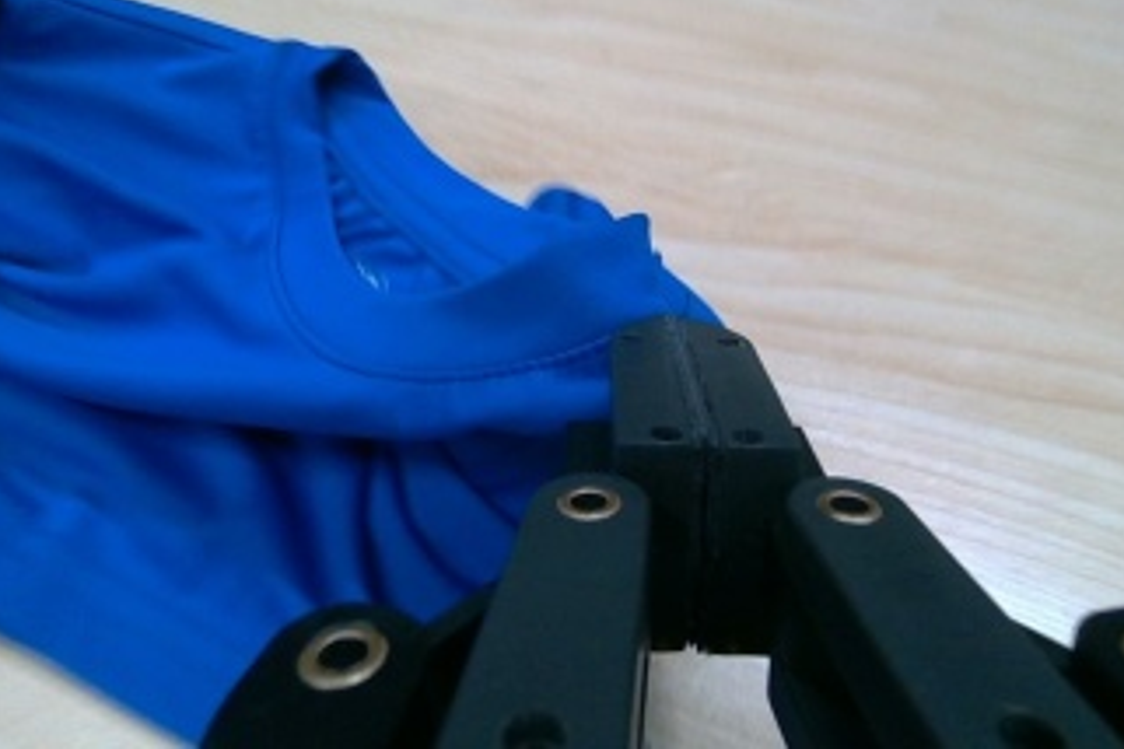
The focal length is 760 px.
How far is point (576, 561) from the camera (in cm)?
6.2
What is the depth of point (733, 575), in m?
0.08
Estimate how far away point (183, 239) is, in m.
0.19
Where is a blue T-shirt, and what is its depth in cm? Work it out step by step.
Pixel: (239, 355)
Opposite edges: (29, 641), (358, 60)
Span in the image = √((358 − 29)² + (641 − 60)²) = 668 px
Actual span ≈ 15.5 cm
Distance = focal length × actual span / span in the image = 760 × 15.5 / 668 = 17.6 cm
